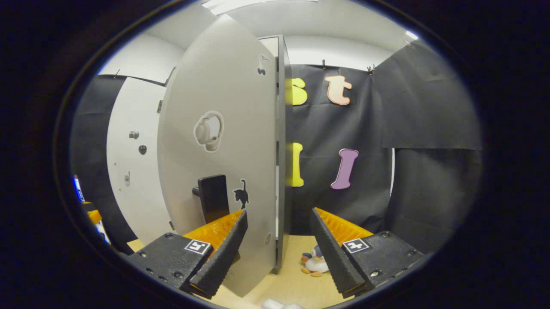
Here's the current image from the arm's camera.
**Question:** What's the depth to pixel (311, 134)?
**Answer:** 79.2 cm

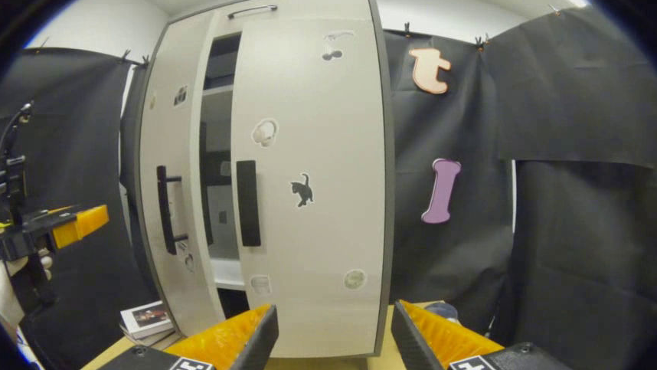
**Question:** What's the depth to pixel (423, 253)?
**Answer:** 93.5 cm

